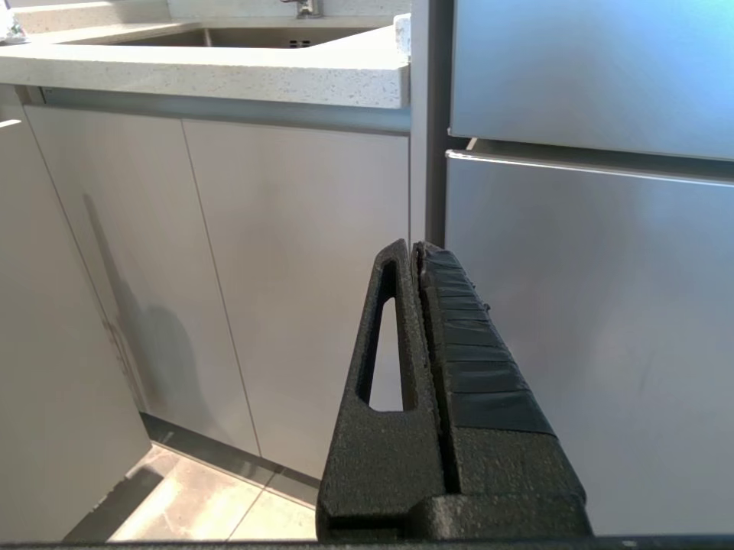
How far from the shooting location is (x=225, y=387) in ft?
2.928

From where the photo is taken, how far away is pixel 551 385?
489 millimetres

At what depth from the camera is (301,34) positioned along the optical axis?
3.087ft

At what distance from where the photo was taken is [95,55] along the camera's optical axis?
2.152 ft

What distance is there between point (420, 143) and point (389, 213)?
93 mm

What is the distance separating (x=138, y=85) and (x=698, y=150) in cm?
60.2

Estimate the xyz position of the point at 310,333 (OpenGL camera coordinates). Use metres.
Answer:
(-0.084, -0.087, -0.723)

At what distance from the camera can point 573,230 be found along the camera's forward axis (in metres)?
0.409

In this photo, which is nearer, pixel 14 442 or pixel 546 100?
pixel 546 100

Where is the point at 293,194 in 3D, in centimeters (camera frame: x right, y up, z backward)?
(-9.1, 9.9, -61.3)

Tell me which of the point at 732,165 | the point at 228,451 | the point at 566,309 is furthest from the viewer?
the point at 228,451

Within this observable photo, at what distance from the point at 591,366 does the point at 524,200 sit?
0.175 metres

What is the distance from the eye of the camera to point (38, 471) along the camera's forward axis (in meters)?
0.814

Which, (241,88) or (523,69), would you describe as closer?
(523,69)

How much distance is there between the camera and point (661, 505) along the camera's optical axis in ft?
1.623

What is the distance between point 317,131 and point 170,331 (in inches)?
20.09

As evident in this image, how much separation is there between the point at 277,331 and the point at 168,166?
0.283 metres

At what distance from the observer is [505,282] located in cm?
46.0

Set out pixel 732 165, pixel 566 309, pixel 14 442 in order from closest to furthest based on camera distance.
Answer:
1. pixel 732 165
2. pixel 566 309
3. pixel 14 442

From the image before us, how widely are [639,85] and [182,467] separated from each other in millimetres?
1070

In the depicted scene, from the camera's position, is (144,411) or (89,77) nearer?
(89,77)

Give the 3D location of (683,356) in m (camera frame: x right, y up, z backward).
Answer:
(0.272, -0.070, -0.414)

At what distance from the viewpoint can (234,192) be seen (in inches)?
25.69
